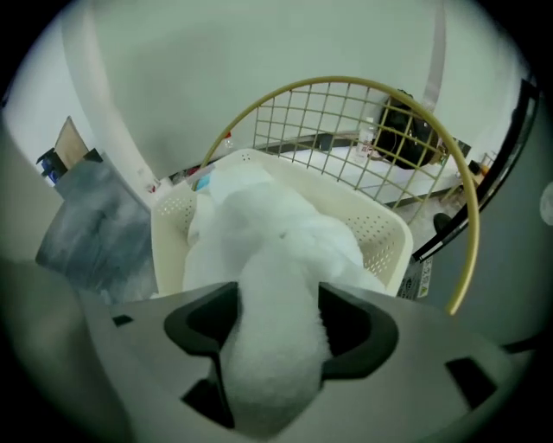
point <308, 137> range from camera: 0.578 m
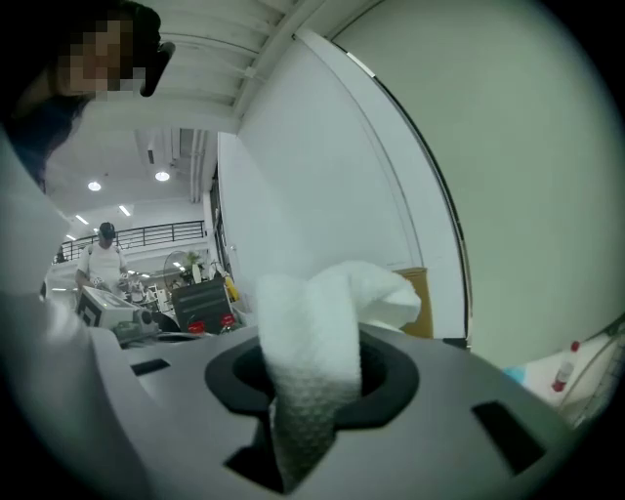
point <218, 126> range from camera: 1.115 m
